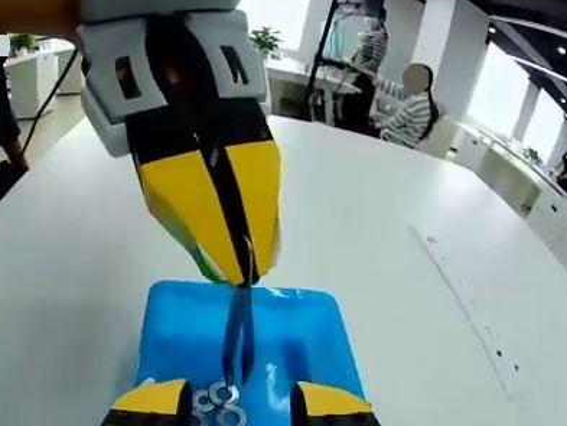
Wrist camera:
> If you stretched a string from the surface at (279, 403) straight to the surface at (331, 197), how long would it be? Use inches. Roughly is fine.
approximately 13 inches
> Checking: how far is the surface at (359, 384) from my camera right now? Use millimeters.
approximately 147 millimeters
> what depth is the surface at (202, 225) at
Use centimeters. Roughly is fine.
approximately 9 centimeters
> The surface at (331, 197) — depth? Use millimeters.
approximately 449 millimeters
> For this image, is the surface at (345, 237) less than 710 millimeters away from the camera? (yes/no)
yes
